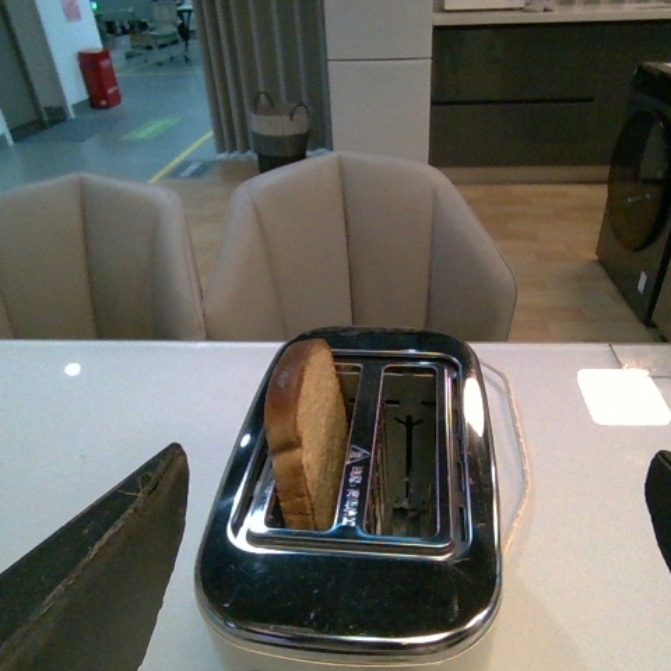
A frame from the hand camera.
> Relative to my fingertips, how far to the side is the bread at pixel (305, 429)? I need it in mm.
left by 43 mm
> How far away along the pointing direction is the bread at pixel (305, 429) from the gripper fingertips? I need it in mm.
156 mm
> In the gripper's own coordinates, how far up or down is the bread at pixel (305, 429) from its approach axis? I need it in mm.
down by 118 mm
